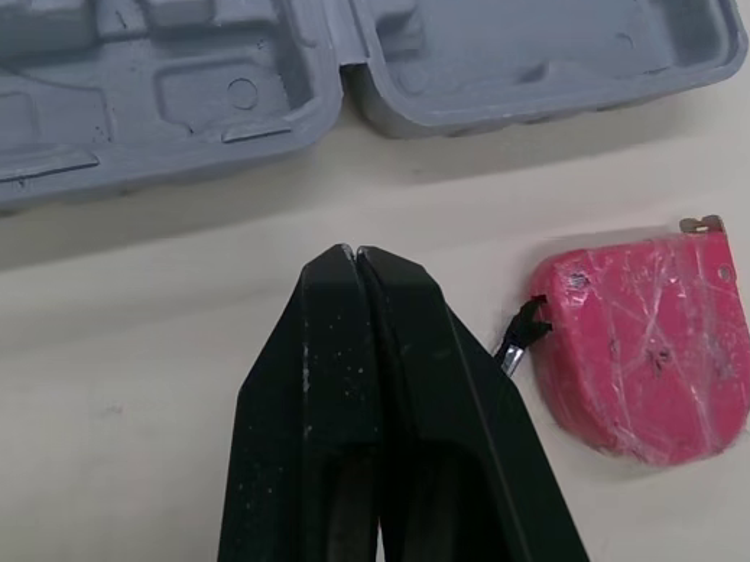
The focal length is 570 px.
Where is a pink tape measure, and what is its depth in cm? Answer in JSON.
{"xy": [645, 353], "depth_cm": 14.5}
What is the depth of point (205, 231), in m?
0.133
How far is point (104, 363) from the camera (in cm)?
12.4
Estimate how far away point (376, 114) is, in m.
0.142
